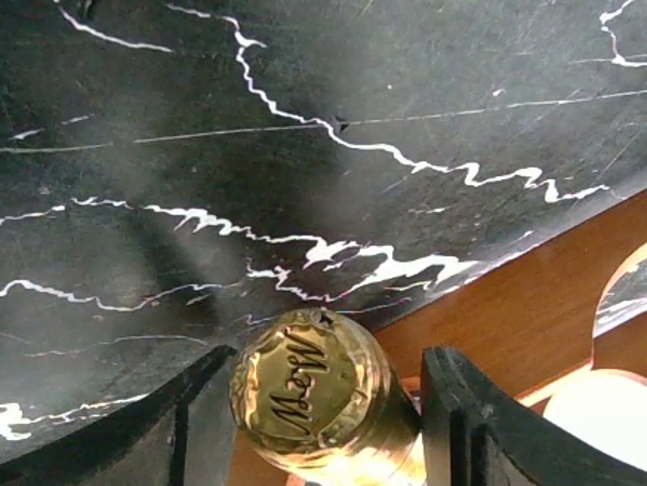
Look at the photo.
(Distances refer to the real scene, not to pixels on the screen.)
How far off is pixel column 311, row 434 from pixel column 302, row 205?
Approximately 0.042 m.

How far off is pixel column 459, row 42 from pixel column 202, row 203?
Approximately 0.049 m.

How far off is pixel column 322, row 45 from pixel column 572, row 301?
Approximately 0.117 m.

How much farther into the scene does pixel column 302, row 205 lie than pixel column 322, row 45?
Approximately 0.033 m.

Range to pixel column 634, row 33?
Approximately 0.120 m.

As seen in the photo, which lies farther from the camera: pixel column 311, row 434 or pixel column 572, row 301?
Pixel column 572, row 301.

